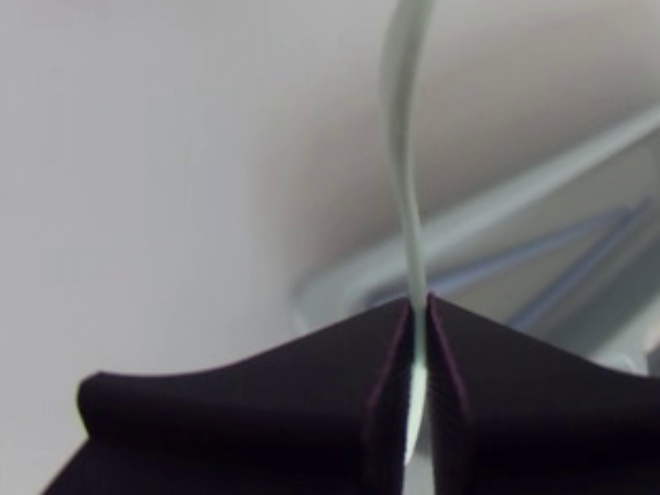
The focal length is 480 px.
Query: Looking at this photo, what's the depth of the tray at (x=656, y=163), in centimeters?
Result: roughly 26.9 cm
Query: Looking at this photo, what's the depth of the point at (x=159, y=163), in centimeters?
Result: roughly 18.7 cm
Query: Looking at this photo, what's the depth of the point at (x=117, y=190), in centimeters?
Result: roughly 18.1 cm
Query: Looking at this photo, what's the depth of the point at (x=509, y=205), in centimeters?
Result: roughly 17.8 cm
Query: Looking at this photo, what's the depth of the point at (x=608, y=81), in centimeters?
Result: roughly 27.0 cm
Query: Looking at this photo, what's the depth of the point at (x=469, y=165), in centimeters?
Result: roughly 22.7 cm
